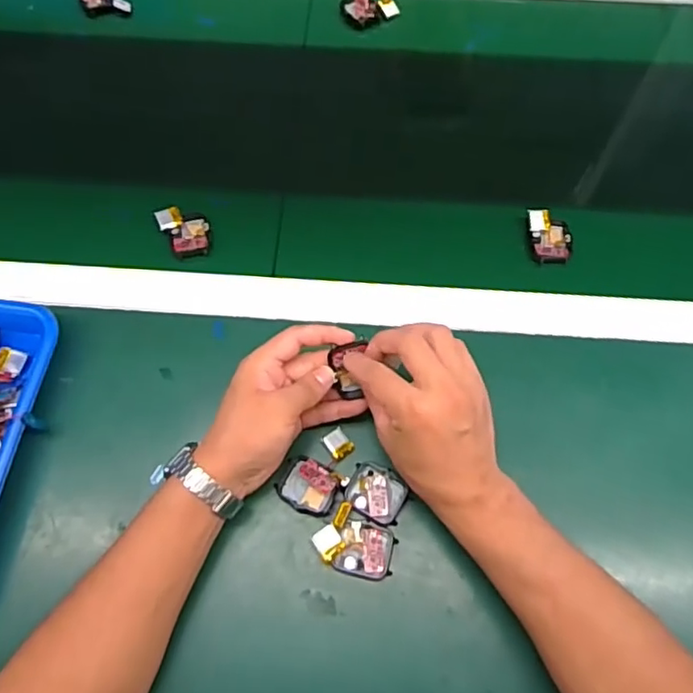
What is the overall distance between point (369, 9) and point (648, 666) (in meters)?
0.663

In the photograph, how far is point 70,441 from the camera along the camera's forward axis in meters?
0.480

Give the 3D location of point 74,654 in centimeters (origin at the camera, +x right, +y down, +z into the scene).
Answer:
(-16.5, 18.6, 35.9)

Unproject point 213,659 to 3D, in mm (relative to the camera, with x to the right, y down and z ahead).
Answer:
(-92, 217, 411)

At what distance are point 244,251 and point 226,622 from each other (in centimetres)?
31.4

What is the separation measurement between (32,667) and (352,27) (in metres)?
0.664

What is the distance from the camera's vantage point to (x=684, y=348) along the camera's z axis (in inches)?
19.45

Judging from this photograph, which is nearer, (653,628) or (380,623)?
(653,628)

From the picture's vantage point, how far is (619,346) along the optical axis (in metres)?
0.491

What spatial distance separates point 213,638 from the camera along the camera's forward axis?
16.39 inches

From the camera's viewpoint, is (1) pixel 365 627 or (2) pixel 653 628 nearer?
(2) pixel 653 628

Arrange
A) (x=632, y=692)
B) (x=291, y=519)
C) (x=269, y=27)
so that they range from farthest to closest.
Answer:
(x=269, y=27)
(x=291, y=519)
(x=632, y=692)

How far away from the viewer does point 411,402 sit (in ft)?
1.229

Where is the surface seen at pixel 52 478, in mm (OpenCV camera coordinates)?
(-232, 104, 468)

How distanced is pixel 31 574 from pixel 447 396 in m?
0.337

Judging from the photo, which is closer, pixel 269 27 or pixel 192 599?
pixel 192 599

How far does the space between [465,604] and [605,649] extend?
0.333ft

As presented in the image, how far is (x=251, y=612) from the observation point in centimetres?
42.4

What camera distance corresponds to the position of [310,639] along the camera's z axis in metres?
0.419

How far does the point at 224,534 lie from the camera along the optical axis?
44.2cm

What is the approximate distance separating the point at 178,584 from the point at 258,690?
0.299 ft

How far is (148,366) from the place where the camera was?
1.666 feet

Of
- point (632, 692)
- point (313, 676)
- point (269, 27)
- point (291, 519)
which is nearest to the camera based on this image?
point (632, 692)
